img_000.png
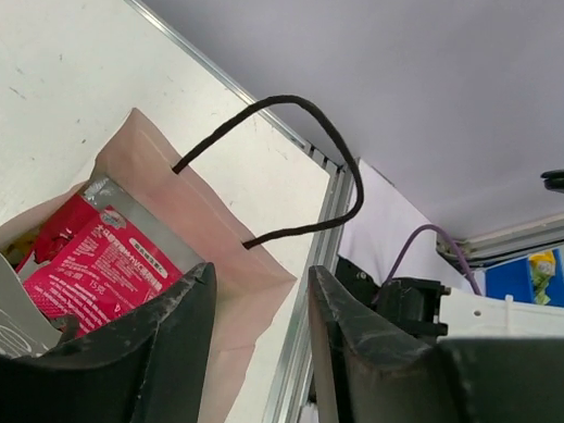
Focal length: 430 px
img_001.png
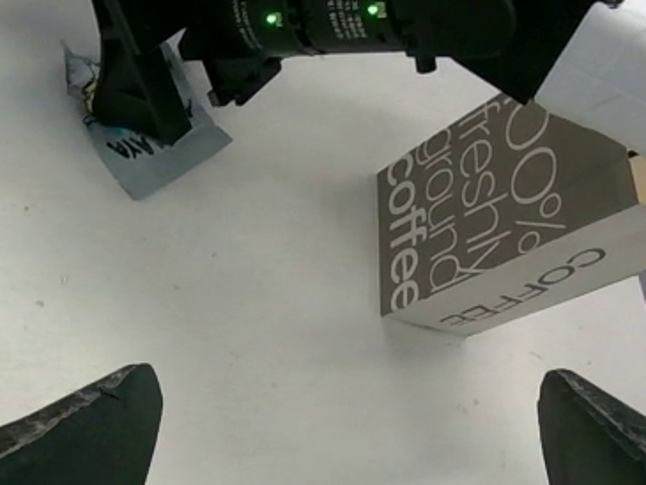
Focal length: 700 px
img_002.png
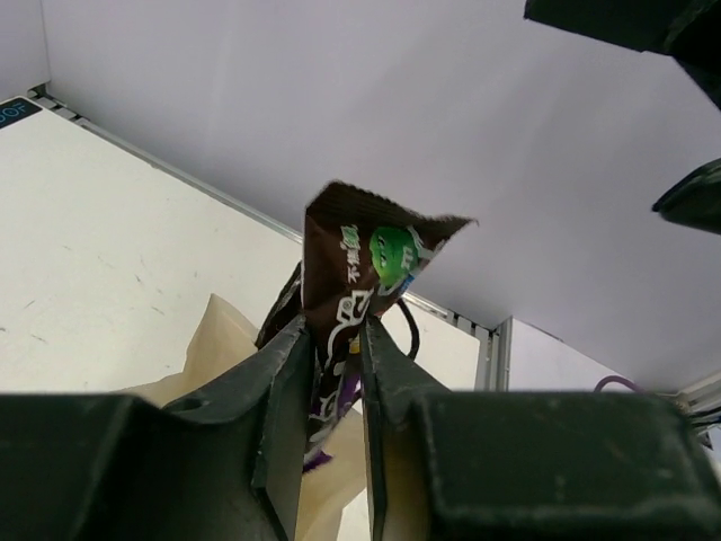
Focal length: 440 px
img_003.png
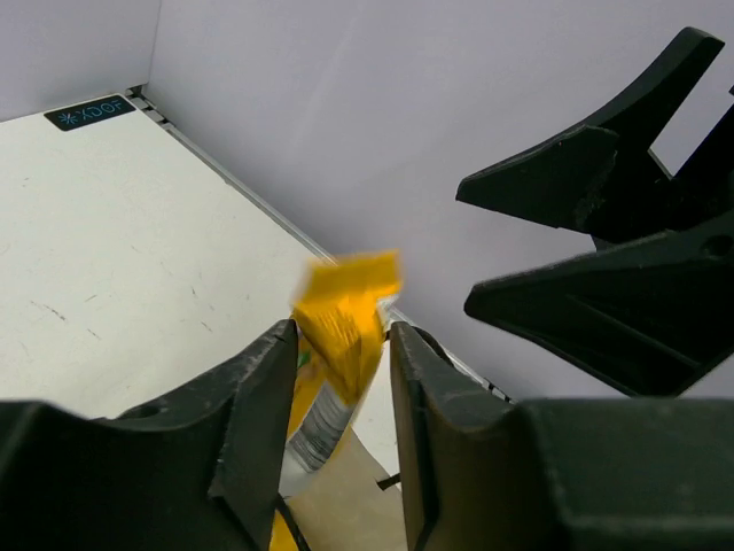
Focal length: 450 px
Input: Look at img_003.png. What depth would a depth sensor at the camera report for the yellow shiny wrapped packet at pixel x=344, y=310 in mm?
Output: around 146 millimeters
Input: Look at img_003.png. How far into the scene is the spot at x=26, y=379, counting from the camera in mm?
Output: around 368 millimeters
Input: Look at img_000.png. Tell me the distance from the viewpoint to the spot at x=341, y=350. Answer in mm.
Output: around 77 millimeters
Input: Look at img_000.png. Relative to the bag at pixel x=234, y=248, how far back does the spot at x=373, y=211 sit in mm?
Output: around 442 millimeters
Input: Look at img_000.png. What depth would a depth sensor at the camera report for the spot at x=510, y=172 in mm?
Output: around 644 millimeters
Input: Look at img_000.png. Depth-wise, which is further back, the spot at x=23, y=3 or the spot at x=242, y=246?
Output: the spot at x=23, y=3
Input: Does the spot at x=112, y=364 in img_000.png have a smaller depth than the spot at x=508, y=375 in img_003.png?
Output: yes
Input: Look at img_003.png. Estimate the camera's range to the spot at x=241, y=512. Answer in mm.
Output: around 81 millimeters
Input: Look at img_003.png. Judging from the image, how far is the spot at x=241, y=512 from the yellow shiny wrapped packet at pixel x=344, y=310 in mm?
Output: around 75 millimeters
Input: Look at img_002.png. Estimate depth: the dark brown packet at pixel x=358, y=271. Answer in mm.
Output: around 124 millimeters
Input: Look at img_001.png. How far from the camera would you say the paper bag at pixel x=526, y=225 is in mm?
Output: around 430 millimeters
